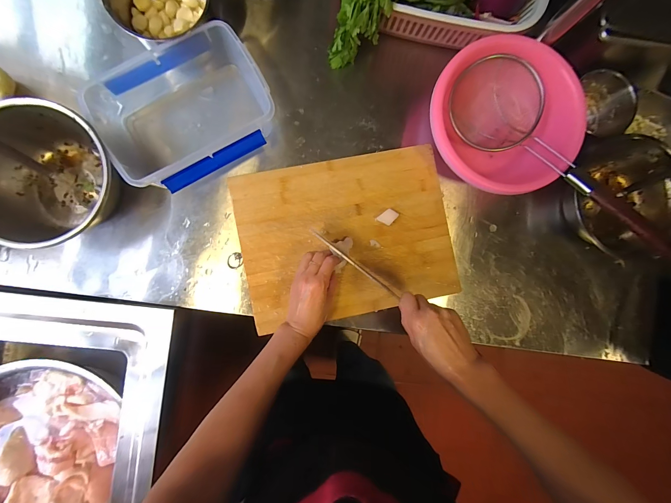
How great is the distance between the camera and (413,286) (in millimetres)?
522

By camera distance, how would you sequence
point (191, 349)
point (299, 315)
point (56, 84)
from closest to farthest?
point (299, 315) → point (56, 84) → point (191, 349)

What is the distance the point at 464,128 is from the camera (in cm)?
50.3

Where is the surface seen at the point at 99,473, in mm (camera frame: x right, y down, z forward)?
(-487, 460, 604)

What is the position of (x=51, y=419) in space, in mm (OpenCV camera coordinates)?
(-571, 337, 586)

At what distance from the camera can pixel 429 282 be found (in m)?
0.52

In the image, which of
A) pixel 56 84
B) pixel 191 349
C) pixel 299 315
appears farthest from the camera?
pixel 191 349

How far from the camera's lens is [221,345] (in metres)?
1.16

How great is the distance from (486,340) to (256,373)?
16.69 inches

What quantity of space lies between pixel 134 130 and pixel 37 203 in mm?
195

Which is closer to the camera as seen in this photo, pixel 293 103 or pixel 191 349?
pixel 293 103

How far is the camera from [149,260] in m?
0.58

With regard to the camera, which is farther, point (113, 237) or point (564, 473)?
point (113, 237)

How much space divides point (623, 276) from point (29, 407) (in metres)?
1.22

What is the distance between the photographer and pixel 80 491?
1.923 ft

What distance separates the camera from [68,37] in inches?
19.52

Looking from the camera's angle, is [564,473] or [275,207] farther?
[275,207]

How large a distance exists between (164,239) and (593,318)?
2.795ft

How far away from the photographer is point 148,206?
1.763 ft

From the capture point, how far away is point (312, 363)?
1.30 meters

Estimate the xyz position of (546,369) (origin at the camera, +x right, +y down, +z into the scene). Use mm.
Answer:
(733, 410, 1013)

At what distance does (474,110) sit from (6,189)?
78.6 centimetres

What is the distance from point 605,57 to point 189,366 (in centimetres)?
139.4
